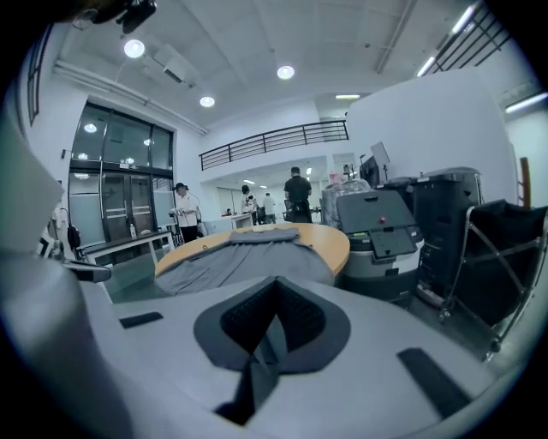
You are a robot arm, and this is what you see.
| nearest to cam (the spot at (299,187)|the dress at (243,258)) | The dress at (243,258). |
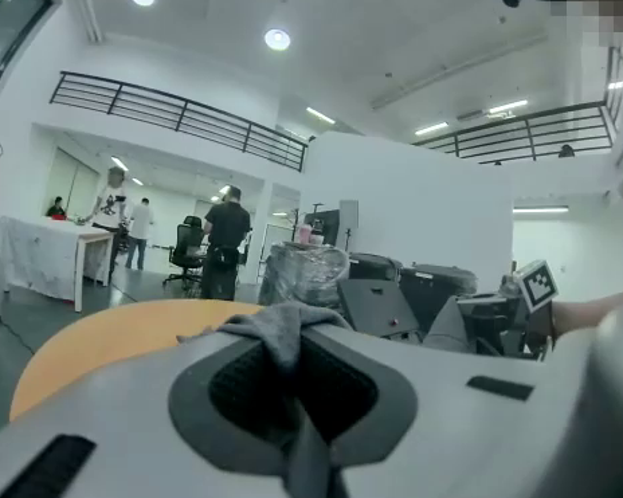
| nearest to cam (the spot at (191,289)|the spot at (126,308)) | The spot at (126,308). |
